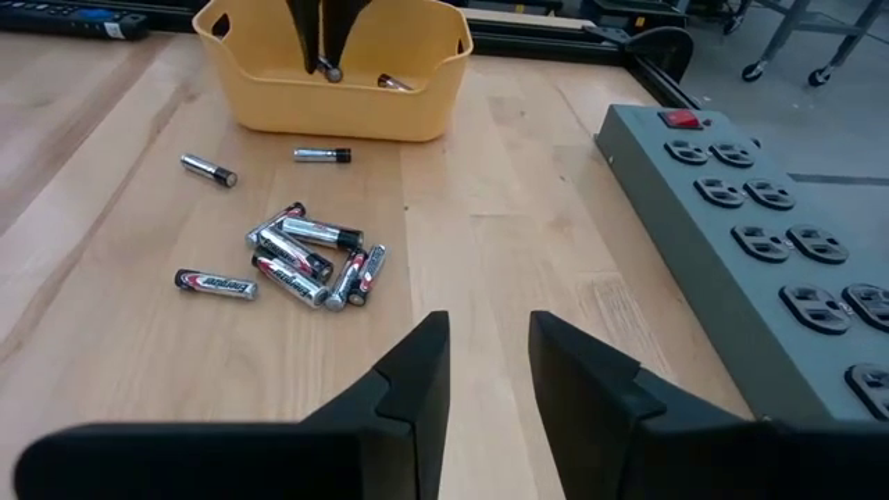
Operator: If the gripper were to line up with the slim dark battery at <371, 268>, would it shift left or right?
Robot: left
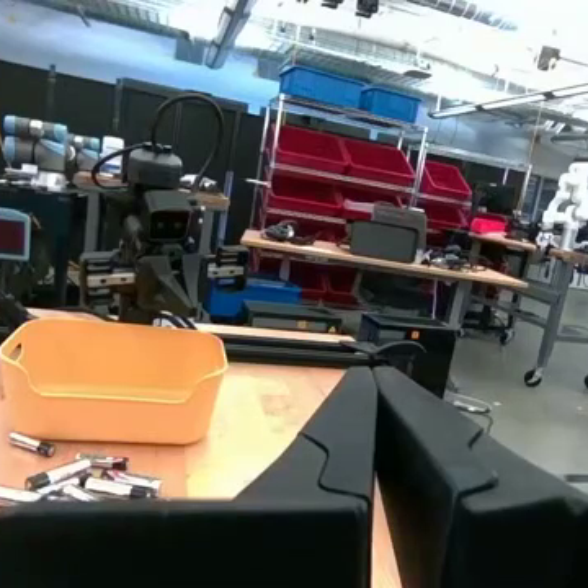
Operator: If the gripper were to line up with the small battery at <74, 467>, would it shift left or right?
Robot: left
